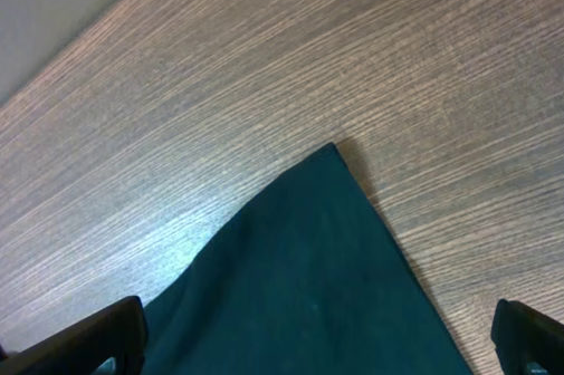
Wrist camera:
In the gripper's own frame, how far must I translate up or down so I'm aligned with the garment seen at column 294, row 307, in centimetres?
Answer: down: 9.1 centimetres
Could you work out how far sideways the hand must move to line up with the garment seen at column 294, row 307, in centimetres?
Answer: left: 2.1 centimetres
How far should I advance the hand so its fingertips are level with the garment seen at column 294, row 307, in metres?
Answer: approximately 0.099 metres
